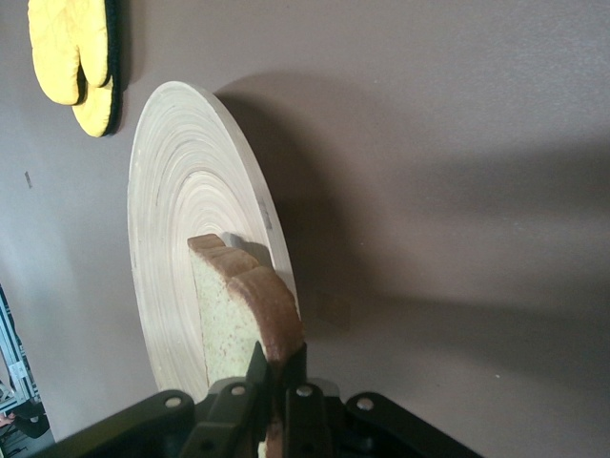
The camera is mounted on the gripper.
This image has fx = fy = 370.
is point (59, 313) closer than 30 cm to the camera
no
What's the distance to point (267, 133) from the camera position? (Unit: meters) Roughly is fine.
About 0.25 m.
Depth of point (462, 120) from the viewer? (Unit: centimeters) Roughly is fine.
The camera is 17 cm from point (462, 120).
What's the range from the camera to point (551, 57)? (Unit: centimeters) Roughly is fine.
Somewhere near 14 cm.
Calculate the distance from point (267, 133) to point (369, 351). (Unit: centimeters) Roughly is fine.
I get 16 cm.
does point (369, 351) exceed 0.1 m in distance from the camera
yes
